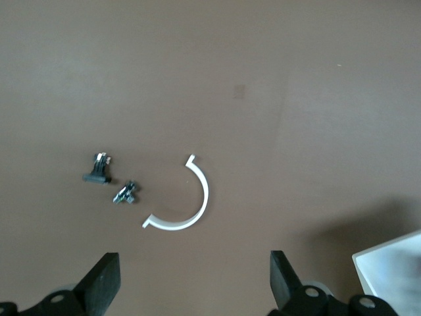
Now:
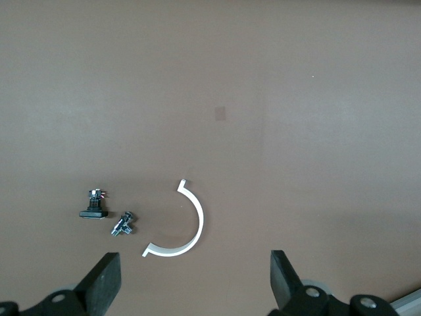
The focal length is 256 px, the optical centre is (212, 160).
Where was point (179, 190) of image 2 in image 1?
[187, 165]
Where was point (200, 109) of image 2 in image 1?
[219, 84]
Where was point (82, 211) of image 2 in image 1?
[86, 175]
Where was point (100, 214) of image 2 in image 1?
[103, 179]
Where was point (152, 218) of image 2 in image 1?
[156, 190]
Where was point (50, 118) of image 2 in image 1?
[60, 74]
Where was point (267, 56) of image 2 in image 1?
[295, 37]
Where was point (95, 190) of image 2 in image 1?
[101, 154]
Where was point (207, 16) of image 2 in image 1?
out of view
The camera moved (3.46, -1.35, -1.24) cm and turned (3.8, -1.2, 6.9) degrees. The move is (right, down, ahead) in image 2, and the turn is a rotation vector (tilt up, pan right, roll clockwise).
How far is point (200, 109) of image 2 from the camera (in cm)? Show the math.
Same point in image 1: (219, 84)
Lens distortion: small
Corrected for the turn = (219, 84) rotated by (-3.8, 1.2, -6.9) degrees = (216, 101)
Disparity in x = 216 − 200 = 16 px
Pixels from centre = 216 − 212 = 4 px
Depth = (focal length × move right − pixels from centre × move ahead) ÷ disparity = (256 × 3.46 − 4 × (-1.24)) ÷ 16 = (885.76 − (-4.96)) ÷ 16 = 890.72 ÷ 16 = 55.7 cm
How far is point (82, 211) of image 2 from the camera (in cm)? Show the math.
Same point in image 1: (86, 175)
Lens distortion: small
Corrected for the turn = (86, 175) rotated by (-3.8, 1.2, -6.9) degrees = (95, 207)
Disparity in x = 95 − 82 = 13 px
Pixels from centre = 95 − 212 = -117 px
Depth = (focal length × move right − pixels from centre × move ahead) ÷ disparity = (256 × 3.46 − (-117) × (-1.24)) ÷ 13 = (885.76 − 145.08) ÷ 13 = 740.68 ÷ 13 = 57.0 cm
